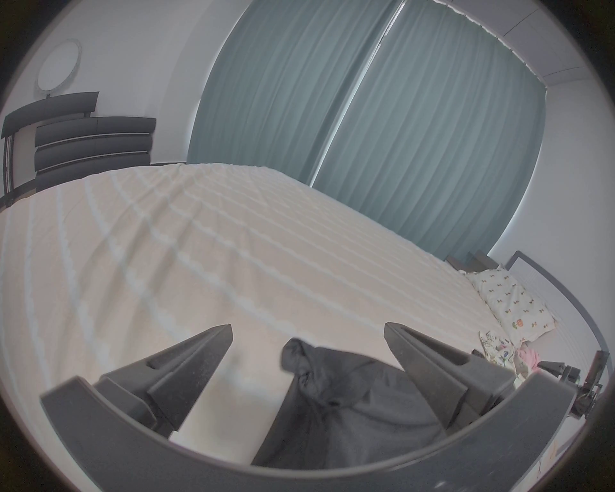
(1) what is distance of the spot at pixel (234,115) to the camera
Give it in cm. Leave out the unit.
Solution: 130.0
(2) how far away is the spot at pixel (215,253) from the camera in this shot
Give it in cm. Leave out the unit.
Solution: 23.1
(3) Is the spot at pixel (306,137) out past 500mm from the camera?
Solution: Yes
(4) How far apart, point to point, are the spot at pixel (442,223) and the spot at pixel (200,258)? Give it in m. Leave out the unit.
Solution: 1.627
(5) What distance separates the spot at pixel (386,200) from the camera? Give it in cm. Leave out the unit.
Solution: 124.1
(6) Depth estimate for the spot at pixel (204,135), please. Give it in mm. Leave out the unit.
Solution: 1456
